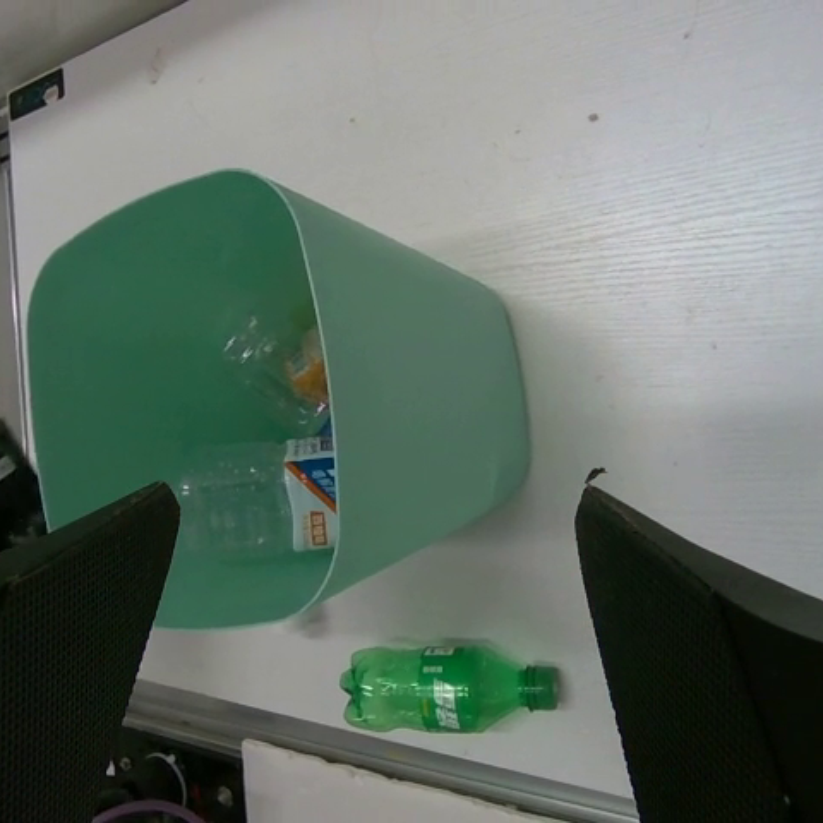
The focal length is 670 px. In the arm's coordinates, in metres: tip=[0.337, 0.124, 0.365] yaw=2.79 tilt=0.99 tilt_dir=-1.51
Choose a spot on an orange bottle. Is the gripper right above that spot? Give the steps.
Orange bottle: at (309, 366)
Where the gripper would land: (666, 441)
Gap right in the picture ≈ -0.238 m
Gap up in the picture ≈ 0.052 m
Picture right, in the arm's axes = (cos(yaw), sin(yaw)) = (cos(2.79), sin(2.79)) = (-0.939, 0.344)
Picture up, in the arm's axes = (-sin(yaw), cos(yaw)) = (-0.344, -0.939)
Move = gap right × picture right + gap up × picture up = -0.238 × (-0.939, 0.344) + 0.052 × (-0.344, -0.939) = (0.206, -0.131) m
New position = tip + move = (0.337, 0.124) + (0.206, -0.131) = (0.543, -0.007) m
Distance to move = √(0.206² + (-0.131)²) = 0.244 m
Lined up (within 0.02 m)? 0.244 ≥ 0.02, so no
